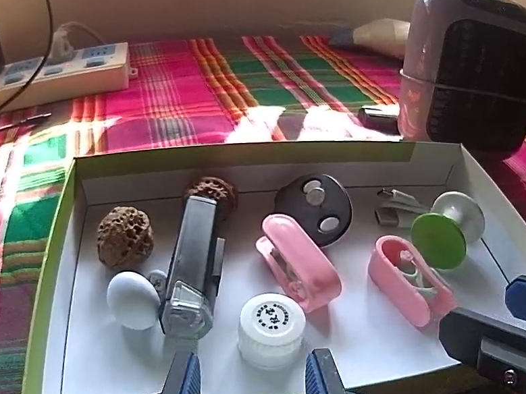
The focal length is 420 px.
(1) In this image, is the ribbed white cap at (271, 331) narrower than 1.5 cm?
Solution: No
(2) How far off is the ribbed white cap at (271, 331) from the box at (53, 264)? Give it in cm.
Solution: About 9.7 cm
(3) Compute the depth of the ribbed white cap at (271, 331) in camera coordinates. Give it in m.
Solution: About 0.160 m
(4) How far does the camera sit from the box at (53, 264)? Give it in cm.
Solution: About 16.6 cm
